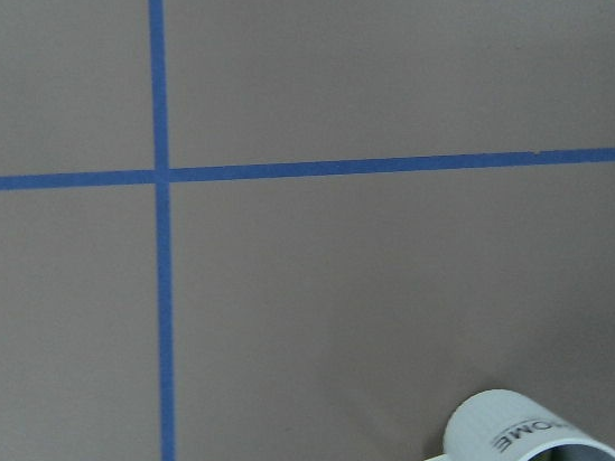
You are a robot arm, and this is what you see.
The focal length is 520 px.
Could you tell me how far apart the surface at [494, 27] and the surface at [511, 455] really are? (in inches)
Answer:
It comes to 11.2 inches.
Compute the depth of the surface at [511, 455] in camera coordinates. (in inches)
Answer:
Close to 11.3 inches.
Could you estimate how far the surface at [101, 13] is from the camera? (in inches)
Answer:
Roughly 14.1 inches.
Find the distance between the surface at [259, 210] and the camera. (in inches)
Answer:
14.4 inches or so.
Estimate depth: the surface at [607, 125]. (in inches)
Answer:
Maybe 14.9 inches.
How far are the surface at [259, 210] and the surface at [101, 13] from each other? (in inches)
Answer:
7.0 inches
